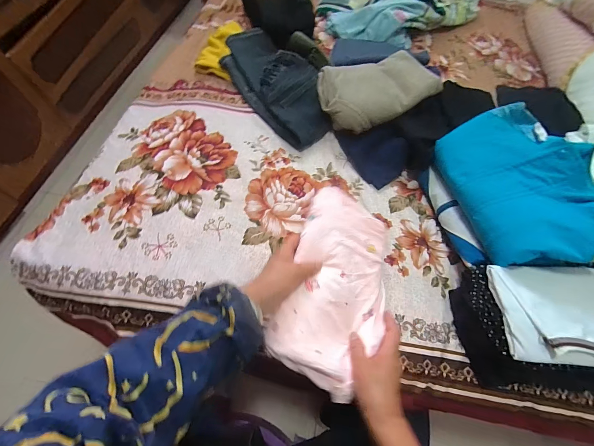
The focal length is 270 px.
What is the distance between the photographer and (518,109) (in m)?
0.522

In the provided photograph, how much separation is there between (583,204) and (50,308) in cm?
94.1

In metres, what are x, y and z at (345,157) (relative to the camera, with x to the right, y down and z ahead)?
(0.116, -0.158, 0.652)

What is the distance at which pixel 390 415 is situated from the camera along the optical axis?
32.2cm

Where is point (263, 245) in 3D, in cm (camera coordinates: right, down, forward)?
(-6.5, 4.4, 52.7)

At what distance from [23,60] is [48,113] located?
17.4 centimetres

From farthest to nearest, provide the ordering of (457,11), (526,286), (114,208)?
(457,11) → (114,208) → (526,286)

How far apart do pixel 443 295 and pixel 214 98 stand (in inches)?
27.06

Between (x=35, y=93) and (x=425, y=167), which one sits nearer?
(x=425, y=167)

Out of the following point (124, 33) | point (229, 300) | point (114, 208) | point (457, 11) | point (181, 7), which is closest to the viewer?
point (229, 300)

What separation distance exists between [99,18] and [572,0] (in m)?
1.716

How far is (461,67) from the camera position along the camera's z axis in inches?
32.63

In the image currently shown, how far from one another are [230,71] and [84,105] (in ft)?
2.924

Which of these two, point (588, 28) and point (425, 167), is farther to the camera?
point (588, 28)

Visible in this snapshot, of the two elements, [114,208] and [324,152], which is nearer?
[114,208]

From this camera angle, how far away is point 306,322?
1.226 feet

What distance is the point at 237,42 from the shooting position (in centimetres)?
73.3

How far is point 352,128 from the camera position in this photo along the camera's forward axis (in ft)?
2.116

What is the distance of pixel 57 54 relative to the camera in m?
1.069

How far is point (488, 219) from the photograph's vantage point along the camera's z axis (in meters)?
0.464

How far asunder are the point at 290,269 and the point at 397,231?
281 millimetres

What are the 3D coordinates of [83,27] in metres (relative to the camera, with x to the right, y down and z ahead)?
(-0.887, -0.811, 1.128)

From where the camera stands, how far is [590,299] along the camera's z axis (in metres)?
0.429
